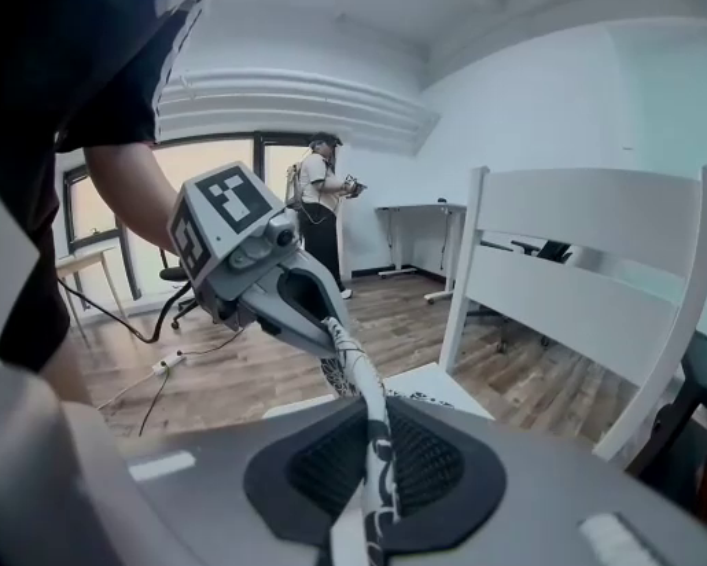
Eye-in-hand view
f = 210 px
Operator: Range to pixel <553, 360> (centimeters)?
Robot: 91
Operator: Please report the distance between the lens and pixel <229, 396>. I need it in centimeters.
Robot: 89
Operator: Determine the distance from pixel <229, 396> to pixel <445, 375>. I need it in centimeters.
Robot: 103
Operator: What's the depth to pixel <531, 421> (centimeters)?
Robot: 60
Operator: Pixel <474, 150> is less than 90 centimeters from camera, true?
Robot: no
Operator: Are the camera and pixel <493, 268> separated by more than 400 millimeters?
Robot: no
